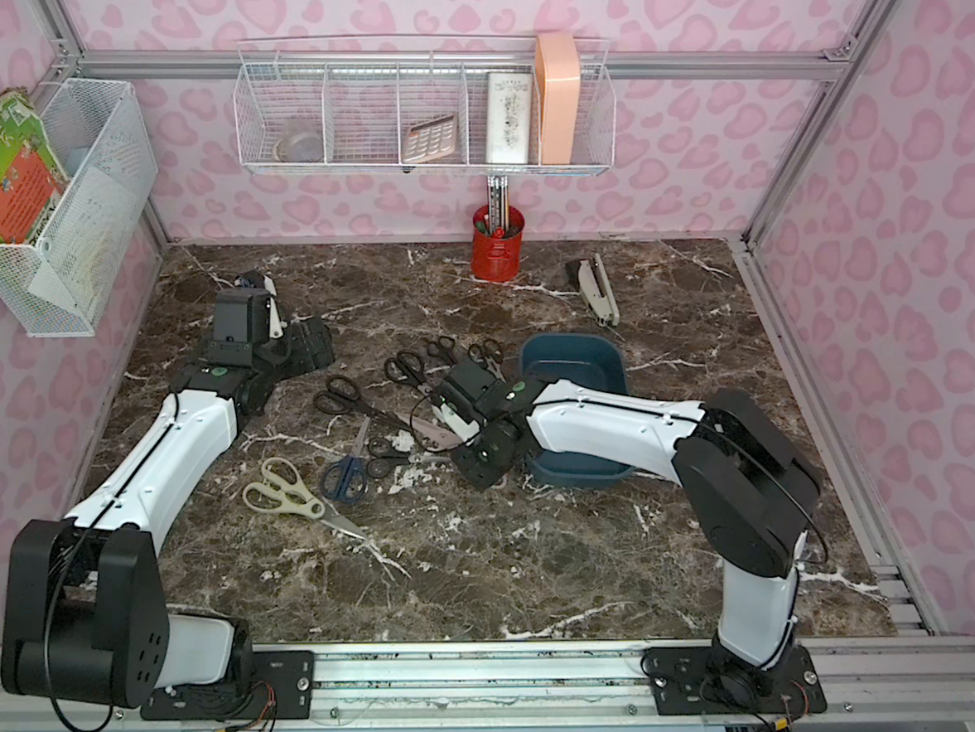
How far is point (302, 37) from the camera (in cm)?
95.8
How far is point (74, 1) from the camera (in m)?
0.908
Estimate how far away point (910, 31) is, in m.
0.868
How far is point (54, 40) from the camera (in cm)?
91.6
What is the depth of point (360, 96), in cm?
101.9
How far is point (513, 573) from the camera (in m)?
0.837
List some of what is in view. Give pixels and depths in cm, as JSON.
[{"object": "tape roll on shelf", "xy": [299, 145], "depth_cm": 94.4}, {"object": "white patterned box", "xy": [509, 95], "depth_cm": 94.0}, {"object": "white paper in basket", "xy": [79, 257], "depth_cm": 84.0}, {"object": "green red booklet", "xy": [3, 183], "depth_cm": 73.3}, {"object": "white wire shelf basket", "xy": [484, 104], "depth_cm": 95.5}, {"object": "blue handled scissors", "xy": [345, 481], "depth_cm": 91.1}]
